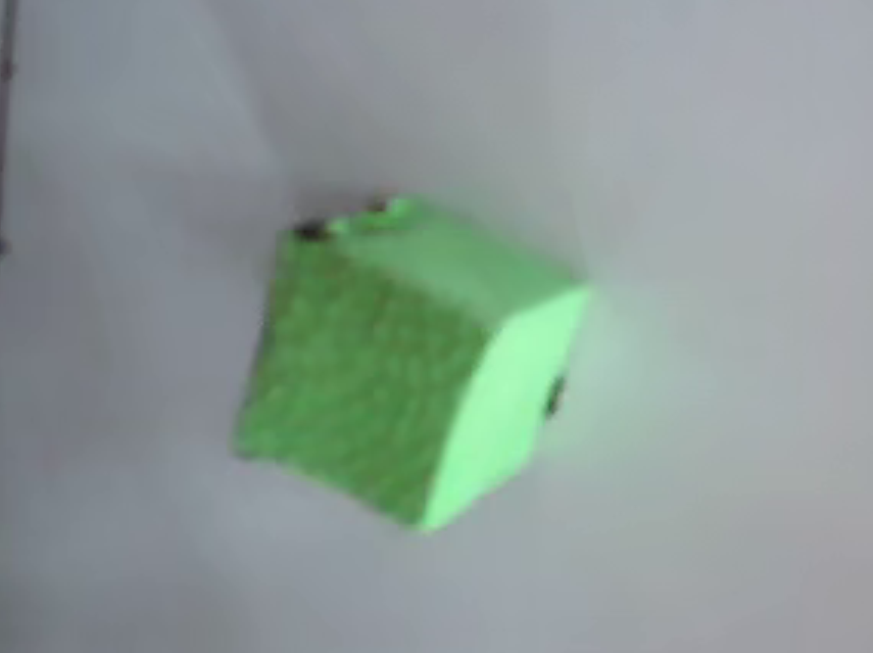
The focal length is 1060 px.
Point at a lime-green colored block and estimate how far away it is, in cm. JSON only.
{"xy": [418, 335], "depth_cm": 12.8}
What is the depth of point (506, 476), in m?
0.15
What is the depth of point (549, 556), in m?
0.16
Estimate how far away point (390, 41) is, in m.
0.15
